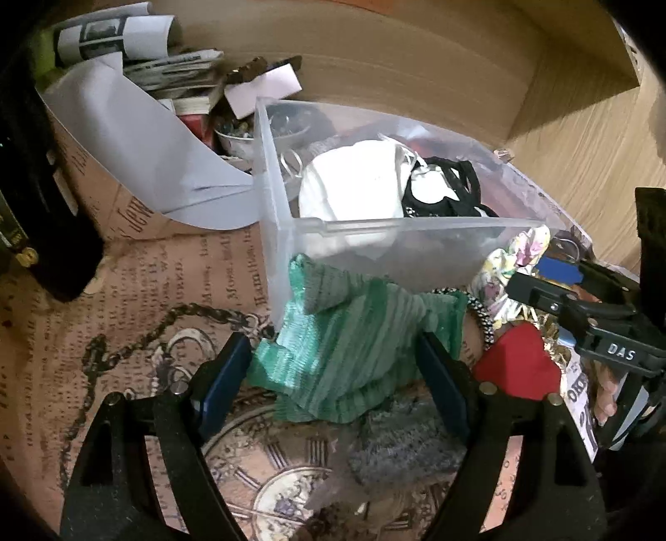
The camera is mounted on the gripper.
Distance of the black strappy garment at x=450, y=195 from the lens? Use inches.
From the viewpoint of this photo, the black strappy garment at x=450, y=195 is 8.4 in away.

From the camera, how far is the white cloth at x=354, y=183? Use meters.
From where the picture was taken, the white cloth at x=354, y=183 is about 0.174 m away.

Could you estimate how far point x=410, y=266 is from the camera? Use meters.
Along the camera's viewing axis, point x=410, y=266 is 0.126 m out.

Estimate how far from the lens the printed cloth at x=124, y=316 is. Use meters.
The printed cloth at x=124, y=316 appears at a camera distance of 0.119 m.

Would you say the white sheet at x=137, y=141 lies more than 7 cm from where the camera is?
Yes.

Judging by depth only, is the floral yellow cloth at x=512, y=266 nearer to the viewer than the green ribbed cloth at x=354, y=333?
No.

